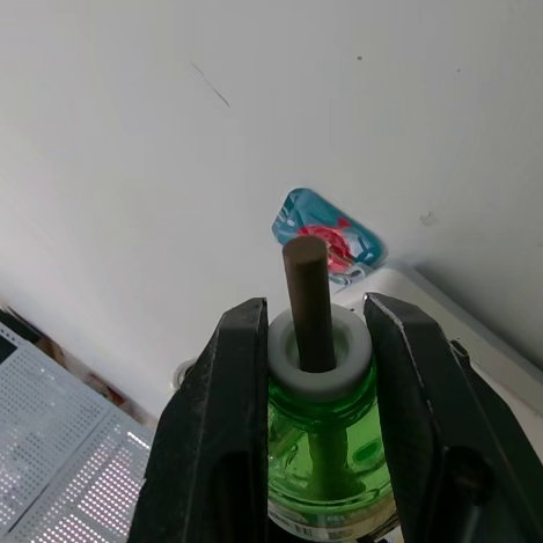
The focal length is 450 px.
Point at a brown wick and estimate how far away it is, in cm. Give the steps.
Pixel: (305, 293)
Endpoints: (303, 235), (313, 371)
Apparent span = sqrt((313 - 303)**2 + (371 - 235)**2) = 136 px
Physical span ~ 2.6 cm
Distance = focal length * physical span / apparent span = 450 * 2.6 / 136 = 8.6 cm
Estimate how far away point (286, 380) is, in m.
0.083
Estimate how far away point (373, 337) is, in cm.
9.2
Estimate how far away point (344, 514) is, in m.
0.094
